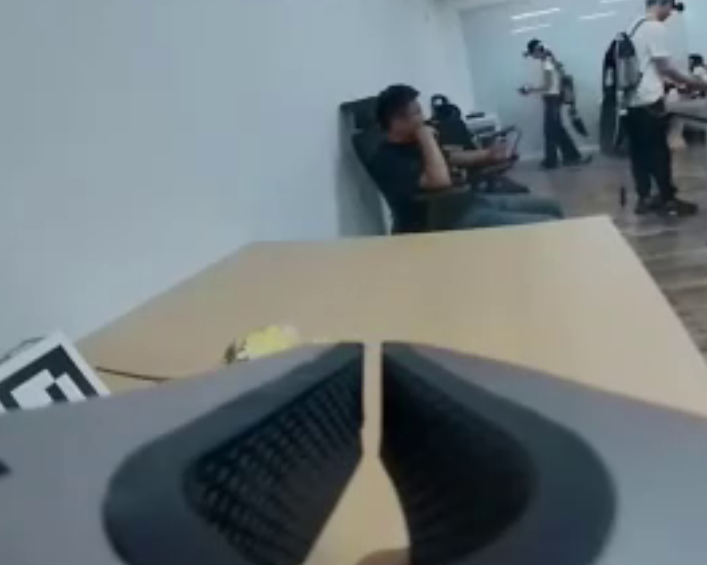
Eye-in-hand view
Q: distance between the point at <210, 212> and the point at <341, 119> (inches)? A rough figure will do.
40 in
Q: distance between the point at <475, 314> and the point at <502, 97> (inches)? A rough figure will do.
187 in
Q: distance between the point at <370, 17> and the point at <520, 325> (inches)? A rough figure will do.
94 in
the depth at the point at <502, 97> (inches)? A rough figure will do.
175 in
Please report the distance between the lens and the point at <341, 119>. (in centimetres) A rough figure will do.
186 cm
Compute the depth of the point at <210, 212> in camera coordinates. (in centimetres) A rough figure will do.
111 cm
